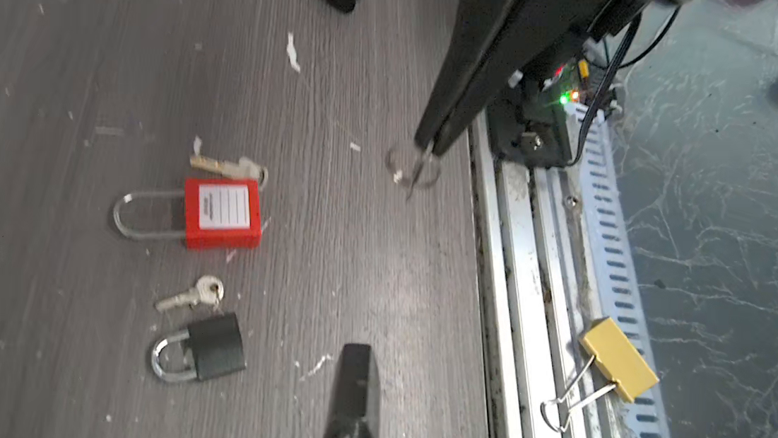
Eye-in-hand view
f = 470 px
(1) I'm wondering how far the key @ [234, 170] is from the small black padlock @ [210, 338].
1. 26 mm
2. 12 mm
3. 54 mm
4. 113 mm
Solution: 4
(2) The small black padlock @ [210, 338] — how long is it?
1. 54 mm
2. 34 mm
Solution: 1
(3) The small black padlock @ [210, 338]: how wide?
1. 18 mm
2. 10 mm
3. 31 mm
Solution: 3
